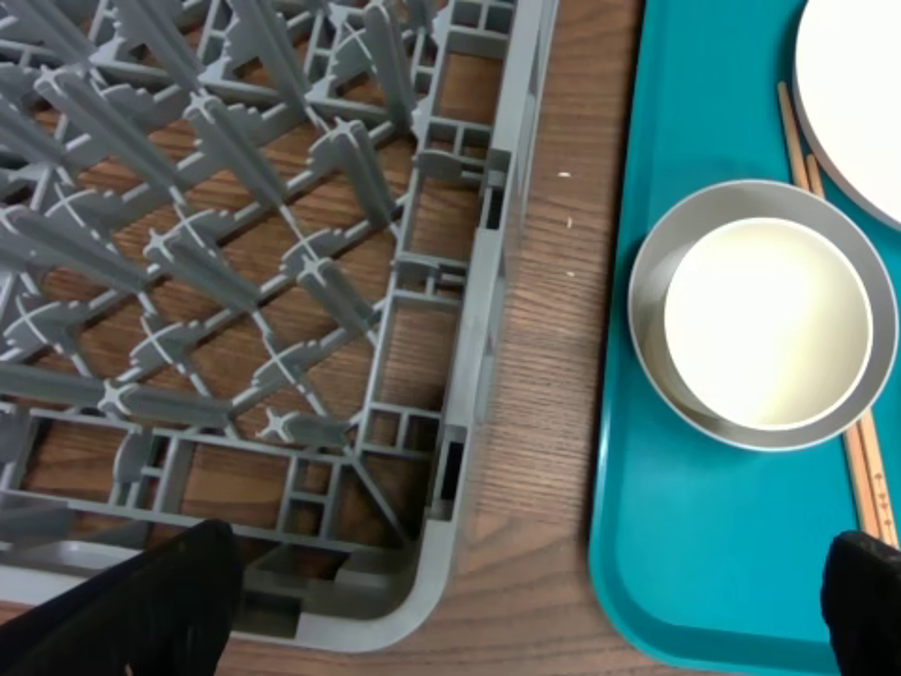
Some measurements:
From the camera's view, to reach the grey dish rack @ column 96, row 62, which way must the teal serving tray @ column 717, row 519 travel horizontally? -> left
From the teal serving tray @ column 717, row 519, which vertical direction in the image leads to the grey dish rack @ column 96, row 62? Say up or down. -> up
